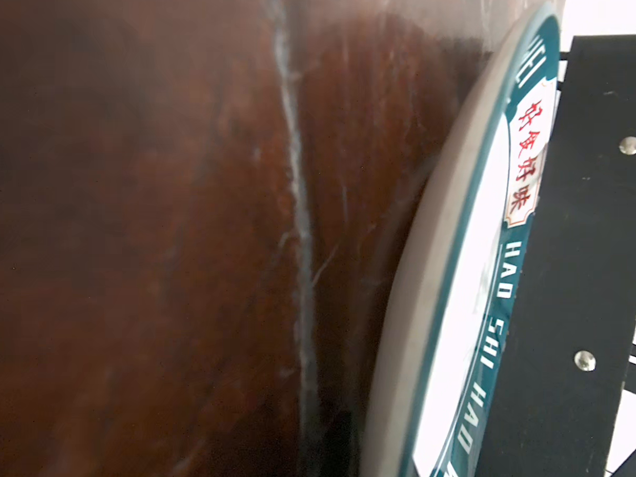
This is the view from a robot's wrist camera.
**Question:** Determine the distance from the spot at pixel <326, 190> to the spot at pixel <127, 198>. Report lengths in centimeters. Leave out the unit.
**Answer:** 3.5

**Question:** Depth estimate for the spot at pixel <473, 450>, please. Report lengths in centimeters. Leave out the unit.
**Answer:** 16.4

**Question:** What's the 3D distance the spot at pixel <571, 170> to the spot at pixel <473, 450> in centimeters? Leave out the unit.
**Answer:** 13.6

